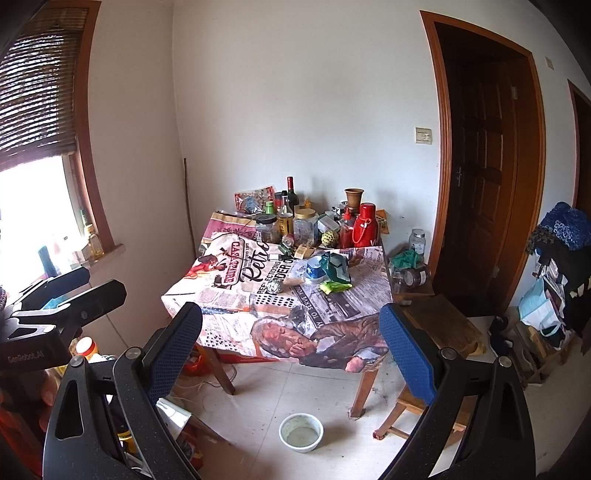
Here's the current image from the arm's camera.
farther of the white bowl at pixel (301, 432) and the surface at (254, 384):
The surface at (254, 384).
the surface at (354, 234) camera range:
0.887 m.
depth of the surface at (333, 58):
0.832 m.
